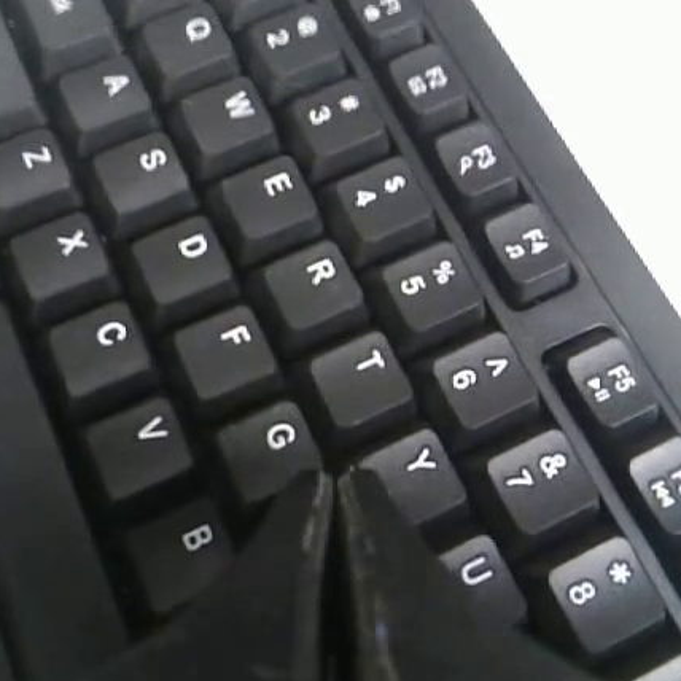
From the camera's perspective on the wrist, up or down to point at the keyboard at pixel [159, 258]?
up
Can you tell how far the keyboard is from the camera?
approximately 14 centimeters
Where is the keyboard left-right relative to the gripper fingers, and how far?
3 centimeters to the left
